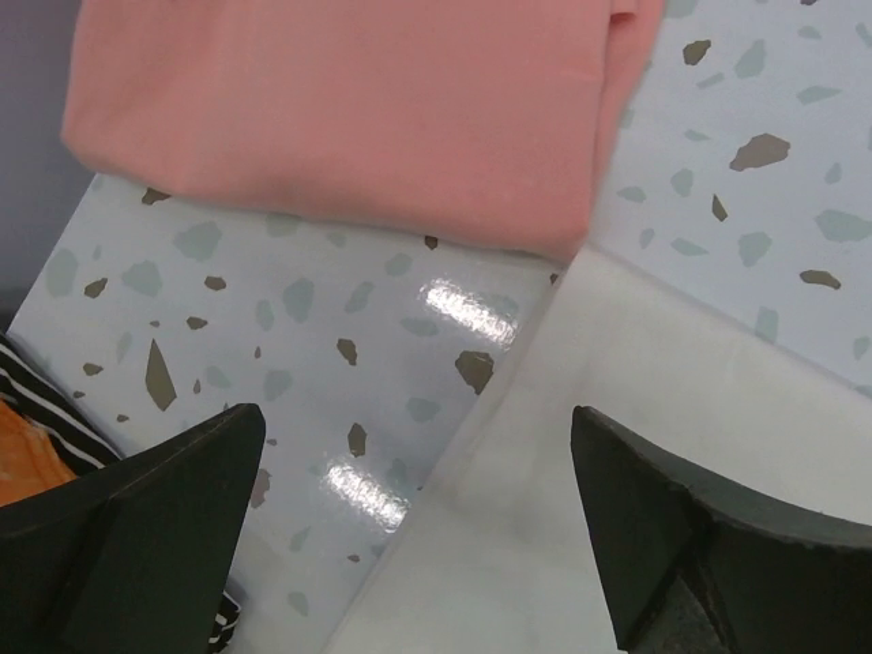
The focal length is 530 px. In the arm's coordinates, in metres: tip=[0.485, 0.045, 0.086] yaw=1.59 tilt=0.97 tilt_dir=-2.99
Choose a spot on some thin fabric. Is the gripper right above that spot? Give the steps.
Thin fabric: at (453, 119)
Where the gripper would land: (454, 411)
Error right in the image ≈ 0.004 m
Error up in the image ≈ 0.109 m
Image right, in the arm's axes = (cos(yaw), sin(yaw)) = (cos(1.59), sin(1.59)) = (-0.019, 1.000)
Image up, in the arm's axes = (-sin(yaw), cos(yaw)) = (-1.000, -0.019)
Move = error right × image right + error up × image up = 0.004 × (-0.019, 1.000) + 0.109 × (-1.000, -0.019) = (-0.109, 0.002) m
Goal = tip + move = (0.485, 0.045) + (-0.109, 0.002) = (0.376, 0.047) m
Distance to move = √((-0.109)² + 0.002²) = 0.109 m
Lined up (within 0.02 m)? 0.109 ≥ 0.02, so no
